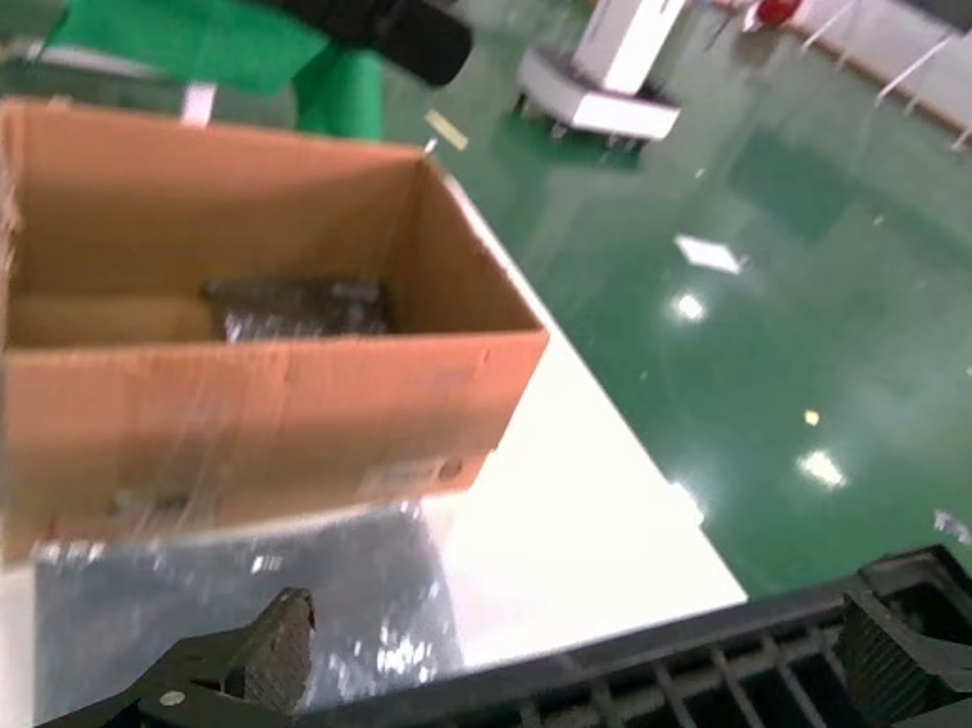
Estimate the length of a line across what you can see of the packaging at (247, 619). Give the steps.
Actual size ≈ 23.5 cm
Edge pixels: (36, 646), (450, 595)
Apparent size = sqrt((450 - 36)^2 + (646 - 595)^2) = 417 px
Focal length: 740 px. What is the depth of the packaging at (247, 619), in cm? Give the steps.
Depth = focal length * actual size / apparent size = 740 * 23.5 / 417 = 41.7 cm
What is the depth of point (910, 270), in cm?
359.9
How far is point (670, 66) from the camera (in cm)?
499.1
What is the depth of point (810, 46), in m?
6.942
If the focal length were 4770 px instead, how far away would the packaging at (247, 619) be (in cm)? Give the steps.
Depth = focal length * actual size / apparent size = 4770 * 23.5 / 417 = 268.8 cm
